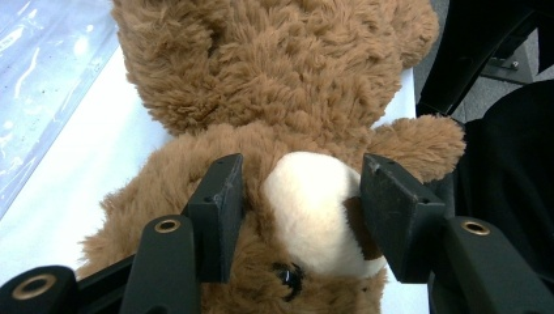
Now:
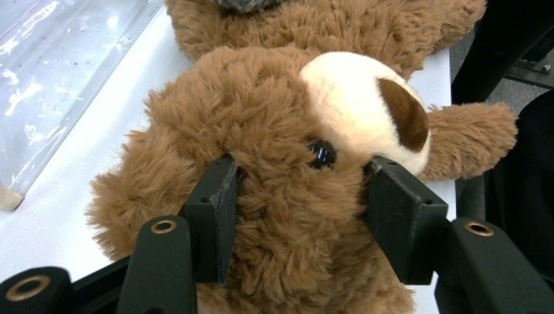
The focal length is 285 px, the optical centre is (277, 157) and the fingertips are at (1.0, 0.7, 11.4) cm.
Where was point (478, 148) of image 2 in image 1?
[435, 167]
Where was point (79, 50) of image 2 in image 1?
[46, 77]
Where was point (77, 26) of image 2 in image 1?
[45, 52]
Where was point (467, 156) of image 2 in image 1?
[426, 174]
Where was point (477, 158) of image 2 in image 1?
[435, 174]
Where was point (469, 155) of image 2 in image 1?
[428, 173]
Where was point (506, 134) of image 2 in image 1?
[457, 149]
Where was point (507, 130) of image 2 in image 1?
[457, 146]
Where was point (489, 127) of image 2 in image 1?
[441, 148]
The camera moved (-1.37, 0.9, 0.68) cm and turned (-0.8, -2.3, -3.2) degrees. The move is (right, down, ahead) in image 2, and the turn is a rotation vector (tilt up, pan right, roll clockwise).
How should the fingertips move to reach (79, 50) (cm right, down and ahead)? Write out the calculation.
Same point in image 1: (46, 77)
Lens distortion: small
With the camera's turn undone = (46, 77) rotated by (0.8, 2.3, 3.2) degrees = (68, 63)
Parallax in y = 63 - 50 = 13 px
Pixels from centre = 63 - 157 = -94 px
Depth = (focal length * move down - pixels from centre * move ahead) / parallax = (285 * 0.9 - (-94) * 0.68) / 13 = (256.5 - (-63.92)) / 13 = 320.42 / 13 = 24.6 cm
Right of the camera ~ -17.3 cm
Down from the camera ~ -9.3 cm
Offset = (right, down, depth) - fingertips = (-17.3, -9.3, 24.6) - (1.0, 0.7, 11.4) = (-18.3, -10.0, 13.2) cm
Would closing now pinch that exact spot? no
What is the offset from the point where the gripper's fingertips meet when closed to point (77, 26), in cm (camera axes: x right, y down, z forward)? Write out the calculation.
Same point in image 1: (45, 52)
Lens distortion: small
With the camera's turn undone = (45, 52) rotated by (0.8, 2.3, 3.2) degrees = (68, 39)
Parallax in y = 39 - 26 = 13 px
Pixels from centre = 39 - 157 = -118 px
Depth = (focal length * move down - pixels from centre * move ahead) / parallax = (285 * 0.9 - (-118) * 0.68) / 13 = (256.5 - (-80.24)) / 13 = 336.74 / 13 = 25.9 cm
Right of the camera ~ -18.4 cm
Down from the camera ~ -11.9 cm
Offset = (right, down, depth) - fingertips = (-18.4, -11.9, 25.9) - (1.0, 0.7, 11.4) = (-19.4, -12.6, 14.5) cm
Would closing now pinch that exact spot? no
